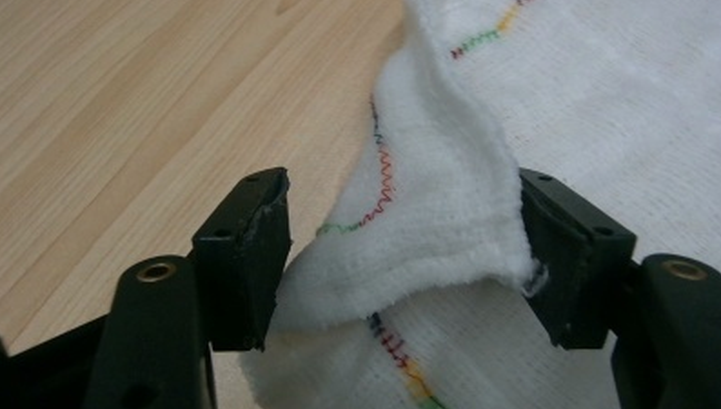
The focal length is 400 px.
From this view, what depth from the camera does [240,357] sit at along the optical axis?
0.306 ft

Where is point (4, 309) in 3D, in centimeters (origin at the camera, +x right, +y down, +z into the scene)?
(-11.0, 3.3, 12.3)

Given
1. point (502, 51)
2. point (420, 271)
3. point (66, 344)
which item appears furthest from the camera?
point (502, 51)

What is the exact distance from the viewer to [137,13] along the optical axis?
0.166 metres

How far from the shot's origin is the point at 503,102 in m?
0.111

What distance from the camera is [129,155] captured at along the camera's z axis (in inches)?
5.44

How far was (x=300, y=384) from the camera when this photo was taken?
0.295 ft

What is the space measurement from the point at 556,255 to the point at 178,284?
71 millimetres

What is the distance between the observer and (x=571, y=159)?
0.333ft

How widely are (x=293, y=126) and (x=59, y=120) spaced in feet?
0.304

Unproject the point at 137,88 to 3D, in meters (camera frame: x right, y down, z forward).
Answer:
(-0.084, -0.044, 0.150)

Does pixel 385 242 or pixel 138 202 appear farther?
pixel 138 202

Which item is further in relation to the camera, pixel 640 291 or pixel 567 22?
pixel 567 22

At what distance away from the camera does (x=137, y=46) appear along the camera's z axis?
158 mm

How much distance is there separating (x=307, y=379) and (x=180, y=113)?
0.103 metres

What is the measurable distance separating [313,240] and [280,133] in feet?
0.160

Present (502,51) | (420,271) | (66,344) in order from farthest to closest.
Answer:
(502,51), (420,271), (66,344)

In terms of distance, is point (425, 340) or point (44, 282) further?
point (44, 282)

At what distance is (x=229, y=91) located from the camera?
0.142 meters

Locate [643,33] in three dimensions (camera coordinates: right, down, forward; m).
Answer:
(0.092, -0.055, 0.125)

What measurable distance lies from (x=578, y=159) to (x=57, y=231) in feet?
0.527

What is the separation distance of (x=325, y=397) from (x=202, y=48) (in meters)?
0.133

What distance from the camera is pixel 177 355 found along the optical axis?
0.175 feet
